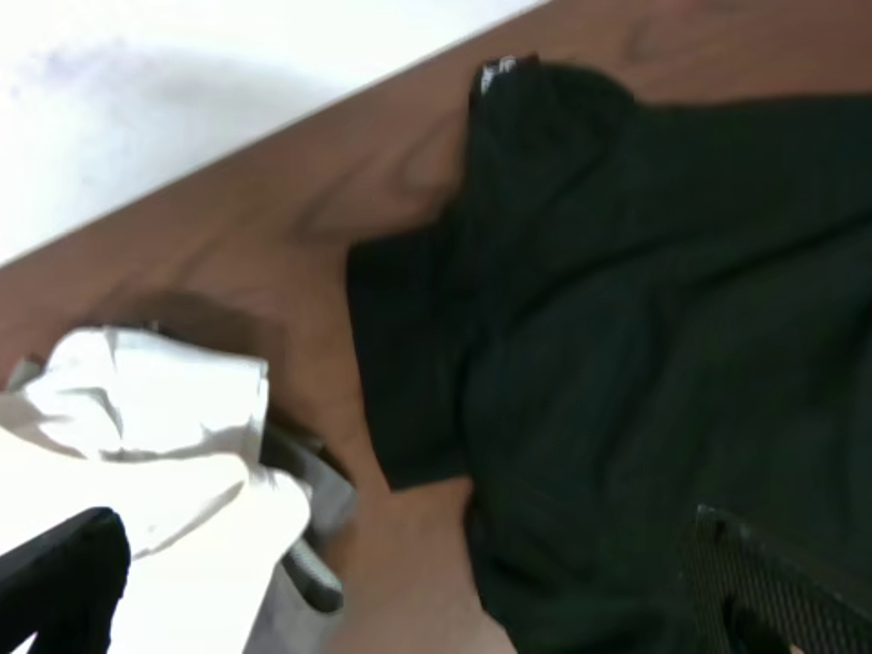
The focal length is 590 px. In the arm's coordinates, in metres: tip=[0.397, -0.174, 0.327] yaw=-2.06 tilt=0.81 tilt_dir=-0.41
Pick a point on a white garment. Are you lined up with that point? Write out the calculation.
White garment: at (124, 435)
Spot straight below the gripper: (442, 541)
Error right in the image ≈ -0.176 m
Error up in the image ≈ 0.054 m
Image right, in the arm's axes = (cos(yaw), sin(yaw)) = (cos(-2.06), sin(-2.06)) = (-0.470, -0.883)
Image up, in the arm's axes = (-sin(yaw), cos(yaw)) = (0.883, -0.470)
Move = error right × image right + error up × image up = -0.176 × (-0.470, -0.883) + 0.054 × (0.883, -0.470) = (0.130, 0.130) m
New position = tip + move = (0.397, -0.174) + (0.130, 0.130) = (0.527, -0.044) m
Length of the move = √(0.130² + 0.130²) = 0.184 m
Lined up (within 0.02 m)? 0.184 ≥ 0.02, so no
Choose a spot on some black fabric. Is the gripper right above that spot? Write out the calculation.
Black fabric: at (669, 327)
Spot straight below the gripper: (442, 541)
Error right in the image ≈ 0.170 m
Error up in the image ≈ 0.152 m
Image right, in the arm's axes = (cos(yaw), sin(yaw)) = (cos(-2.06), sin(-2.06)) = (-0.470, -0.883)
Image up, in the arm's axes = (-sin(yaw), cos(yaw)) = (0.883, -0.470)
Move = error right × image right + error up × image up = 0.170 × (-0.470, -0.883) + 0.152 × (0.883, -0.470) = (0.054, -0.222) m
New position = tip + move = (0.397, -0.174) + (0.054, -0.222) = (0.451, -0.396) m
Length of the move = √(0.054² + (-0.222)²) = 0.228 m
Lined up (within 0.02 m)? 0.228 ≥ 0.02, so no
